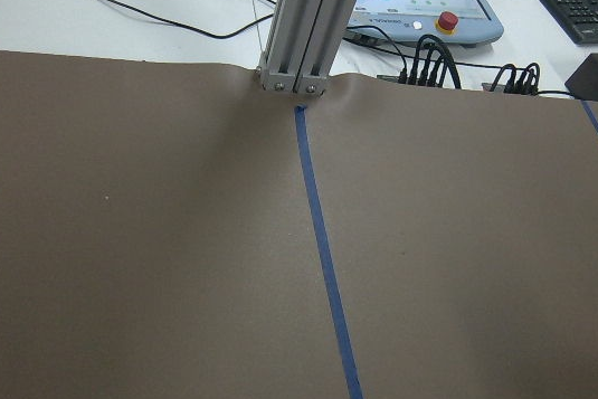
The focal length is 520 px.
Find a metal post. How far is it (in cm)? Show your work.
Position in the image: (303, 17)
Edges: (277, 2), (348, 21)
Size in the image = √((348 − 277)² + (21 − 2)²) = 73 px
True size ≈ 6.5 cm
Depth = focal length × true size ÷ size in the image = 520 × 6.5 ÷ 73 = 46.3 cm
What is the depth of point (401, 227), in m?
0.482
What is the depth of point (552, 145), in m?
0.615
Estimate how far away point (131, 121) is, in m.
0.454
